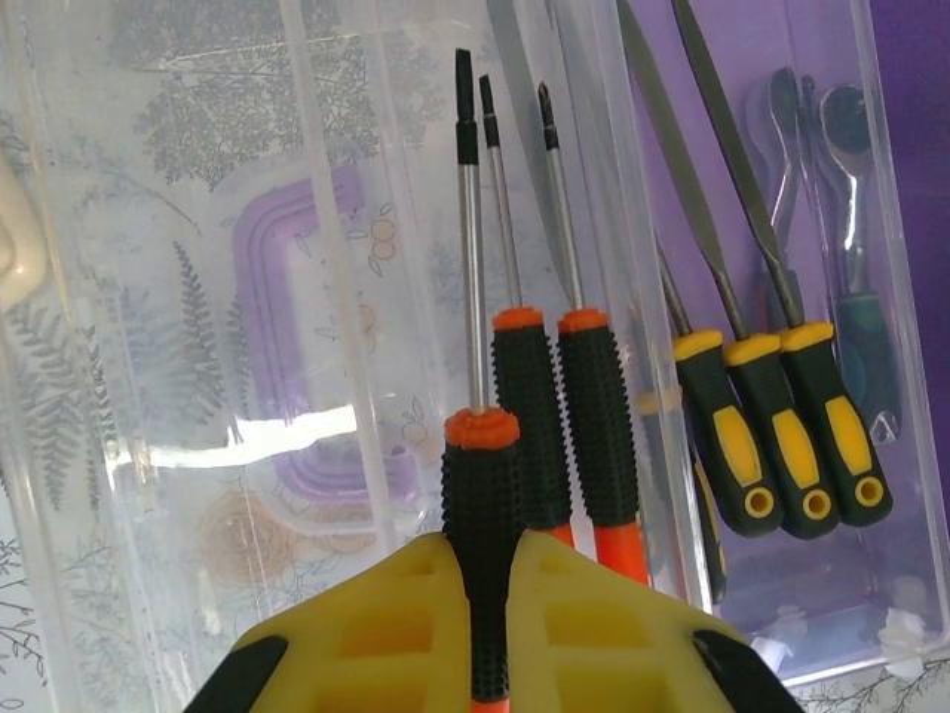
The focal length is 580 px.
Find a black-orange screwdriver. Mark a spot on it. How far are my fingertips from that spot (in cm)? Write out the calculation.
Where the fingertips would meet: at (491, 569), depth ≈ 9.4 cm
Black-orange screwdriver: at (598, 407), depth ≈ 12.0 cm
Ahead = object depth − fingertip depth = 12.0 − 9.4 = 2.6 cm
Right of the fingertips ≈ 2.3 cm
Down from the fingertips ≈ -2.4 cm
Distance = √(ahead² + right² + down²) = √(2.6² + 2.3² + (-2.4)²) = 4.2 cm
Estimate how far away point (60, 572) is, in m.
0.22
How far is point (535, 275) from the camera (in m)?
0.24
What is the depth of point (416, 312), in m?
0.24
